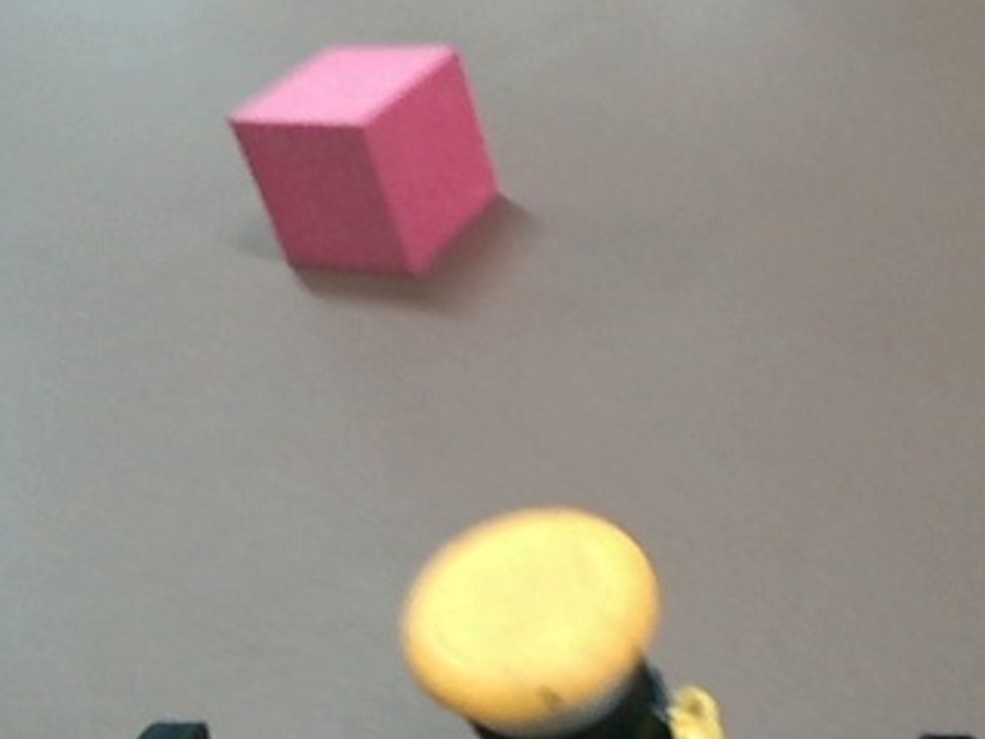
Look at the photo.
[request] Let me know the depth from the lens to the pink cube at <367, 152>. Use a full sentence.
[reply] Relative to the camera, the pink cube at <367, 152> sits at a depth of 388 mm.
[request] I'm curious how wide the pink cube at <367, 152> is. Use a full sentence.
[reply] The true width of the pink cube at <367, 152> is 81 mm.
